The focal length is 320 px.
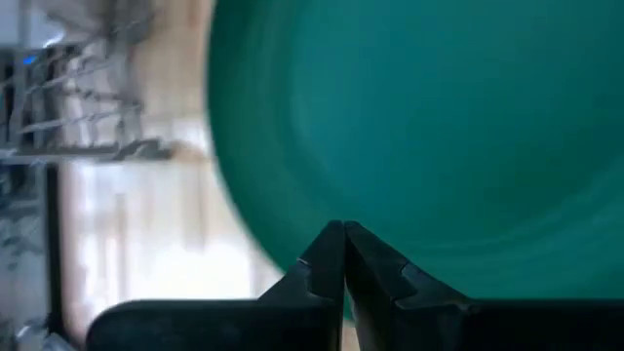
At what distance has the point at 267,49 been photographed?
200 mm

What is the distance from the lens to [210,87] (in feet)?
0.66

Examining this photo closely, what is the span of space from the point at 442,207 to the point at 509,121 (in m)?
0.05

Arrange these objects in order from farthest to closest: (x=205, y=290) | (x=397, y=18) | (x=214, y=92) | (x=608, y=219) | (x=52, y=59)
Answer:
(x=52, y=59)
(x=205, y=290)
(x=214, y=92)
(x=397, y=18)
(x=608, y=219)

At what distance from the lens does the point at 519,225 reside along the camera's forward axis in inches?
5.09

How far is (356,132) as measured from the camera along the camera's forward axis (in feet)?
0.57

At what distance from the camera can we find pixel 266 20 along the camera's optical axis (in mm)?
197

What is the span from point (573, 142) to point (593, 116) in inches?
0.43

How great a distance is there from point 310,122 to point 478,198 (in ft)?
0.33

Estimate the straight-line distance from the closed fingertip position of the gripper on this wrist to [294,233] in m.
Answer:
0.08

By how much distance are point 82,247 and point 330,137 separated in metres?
0.42

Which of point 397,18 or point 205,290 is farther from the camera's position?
point 205,290

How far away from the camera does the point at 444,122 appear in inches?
5.72

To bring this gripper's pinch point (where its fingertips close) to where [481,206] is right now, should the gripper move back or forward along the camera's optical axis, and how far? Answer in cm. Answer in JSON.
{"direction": "forward", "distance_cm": 2.8}

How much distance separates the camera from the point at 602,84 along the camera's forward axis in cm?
11.3

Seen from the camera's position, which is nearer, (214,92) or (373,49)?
(373,49)

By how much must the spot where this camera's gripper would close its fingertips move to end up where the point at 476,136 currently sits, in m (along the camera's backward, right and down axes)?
(-0.028, 0.061, -0.038)

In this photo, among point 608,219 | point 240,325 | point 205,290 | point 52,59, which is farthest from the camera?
point 52,59

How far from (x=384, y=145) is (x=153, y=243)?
0.26 m

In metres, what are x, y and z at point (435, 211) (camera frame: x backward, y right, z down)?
(-0.149, 0.057, 0.015)

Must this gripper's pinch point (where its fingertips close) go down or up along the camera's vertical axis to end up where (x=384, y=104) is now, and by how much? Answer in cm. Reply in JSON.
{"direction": "up", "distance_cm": 5.7}

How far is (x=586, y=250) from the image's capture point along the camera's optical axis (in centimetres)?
11.5

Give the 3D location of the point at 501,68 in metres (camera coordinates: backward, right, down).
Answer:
(-0.130, 0.078, -0.046)

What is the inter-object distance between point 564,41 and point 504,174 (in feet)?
0.18

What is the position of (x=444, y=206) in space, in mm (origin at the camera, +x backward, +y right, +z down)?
(-147, 60, 13)

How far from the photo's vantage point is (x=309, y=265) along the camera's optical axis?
7.1cm

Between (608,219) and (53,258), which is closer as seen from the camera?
(608,219)
